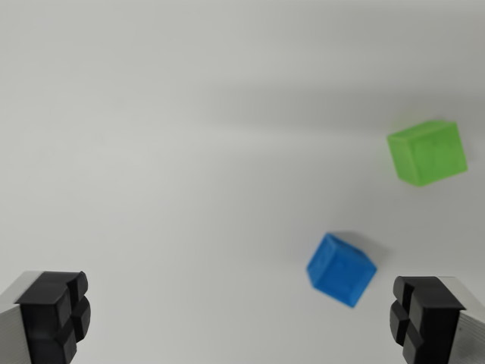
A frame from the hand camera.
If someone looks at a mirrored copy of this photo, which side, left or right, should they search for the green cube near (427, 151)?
left
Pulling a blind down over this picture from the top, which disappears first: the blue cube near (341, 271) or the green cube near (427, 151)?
the green cube
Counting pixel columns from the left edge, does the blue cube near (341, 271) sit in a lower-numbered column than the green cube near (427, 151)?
yes
